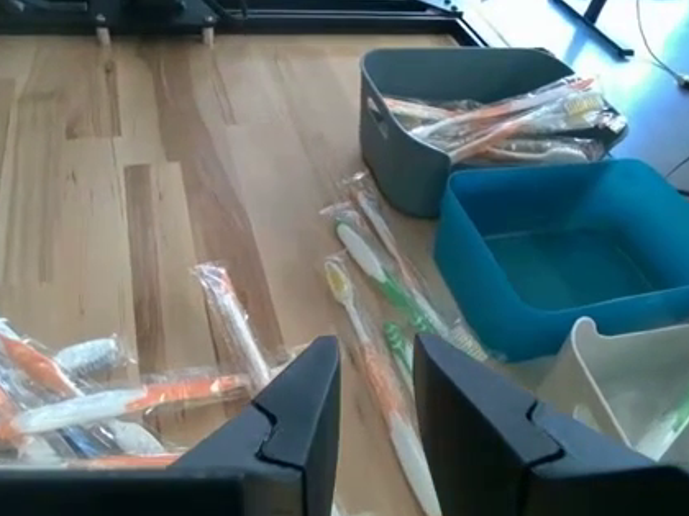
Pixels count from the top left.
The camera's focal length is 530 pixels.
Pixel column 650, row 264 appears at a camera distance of 42.3 centimeters.
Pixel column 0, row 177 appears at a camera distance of 38.9 centimeters.
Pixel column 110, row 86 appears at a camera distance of 48.9 centimeters.
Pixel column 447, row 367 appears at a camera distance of 8.6 centimeters.
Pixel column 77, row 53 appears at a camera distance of 51.8 centimeters.
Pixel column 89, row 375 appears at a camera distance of 29.0 centimeters.
